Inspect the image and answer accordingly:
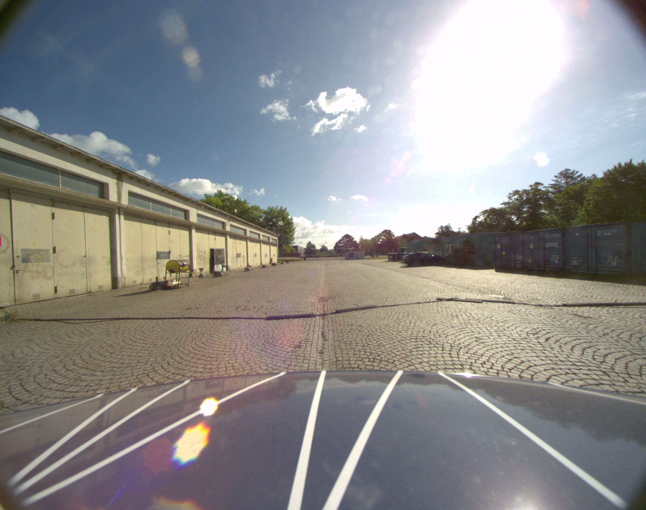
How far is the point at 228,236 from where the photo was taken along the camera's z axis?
73.7 ft

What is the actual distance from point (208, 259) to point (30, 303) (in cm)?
1141

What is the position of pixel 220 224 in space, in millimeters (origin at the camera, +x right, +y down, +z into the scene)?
(-9764, -3053, 21346)

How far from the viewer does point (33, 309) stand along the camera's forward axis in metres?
7.29

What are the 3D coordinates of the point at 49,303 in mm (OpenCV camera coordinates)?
(-9727, 1643, 8045)

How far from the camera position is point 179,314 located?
6.51m

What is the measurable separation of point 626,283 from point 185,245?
76.5 ft

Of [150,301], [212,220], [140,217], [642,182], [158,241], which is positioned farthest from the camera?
[642,182]

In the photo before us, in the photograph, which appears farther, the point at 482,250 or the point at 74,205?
the point at 482,250

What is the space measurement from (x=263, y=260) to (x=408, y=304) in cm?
3073

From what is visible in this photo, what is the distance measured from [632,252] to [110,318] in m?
20.2

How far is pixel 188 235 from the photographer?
16128 millimetres

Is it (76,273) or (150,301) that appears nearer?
(150,301)

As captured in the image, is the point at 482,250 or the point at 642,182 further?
the point at 642,182

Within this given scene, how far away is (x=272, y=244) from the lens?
133 feet

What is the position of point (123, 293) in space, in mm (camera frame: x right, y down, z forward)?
(-9001, 1609, 10175)

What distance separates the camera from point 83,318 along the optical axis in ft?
20.0

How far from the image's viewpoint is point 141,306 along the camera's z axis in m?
7.58

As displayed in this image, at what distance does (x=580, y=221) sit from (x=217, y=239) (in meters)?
49.0

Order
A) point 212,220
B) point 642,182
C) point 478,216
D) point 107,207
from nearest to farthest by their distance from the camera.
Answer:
point 107,207 < point 212,220 < point 642,182 < point 478,216

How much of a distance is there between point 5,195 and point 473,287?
1737cm

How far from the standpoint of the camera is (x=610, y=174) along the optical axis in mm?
30770

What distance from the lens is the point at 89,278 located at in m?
9.35
